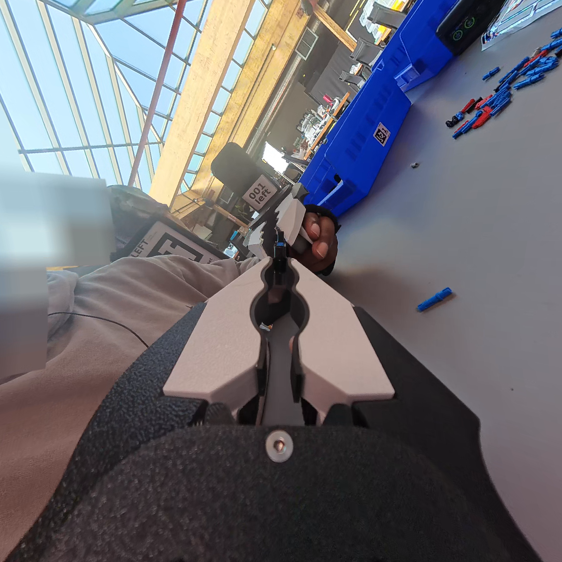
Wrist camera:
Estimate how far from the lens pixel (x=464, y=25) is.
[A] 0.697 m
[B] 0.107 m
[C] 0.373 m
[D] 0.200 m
[C]
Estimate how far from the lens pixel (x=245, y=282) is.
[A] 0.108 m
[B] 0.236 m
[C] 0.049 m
[A]
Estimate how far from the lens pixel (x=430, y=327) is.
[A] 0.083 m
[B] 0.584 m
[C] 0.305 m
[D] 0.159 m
[D]
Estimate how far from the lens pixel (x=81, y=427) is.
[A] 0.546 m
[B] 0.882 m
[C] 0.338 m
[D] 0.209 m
[D]
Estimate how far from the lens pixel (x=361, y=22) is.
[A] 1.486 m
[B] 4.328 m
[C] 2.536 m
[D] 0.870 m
[B]
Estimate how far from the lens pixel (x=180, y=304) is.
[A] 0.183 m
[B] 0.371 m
[B]
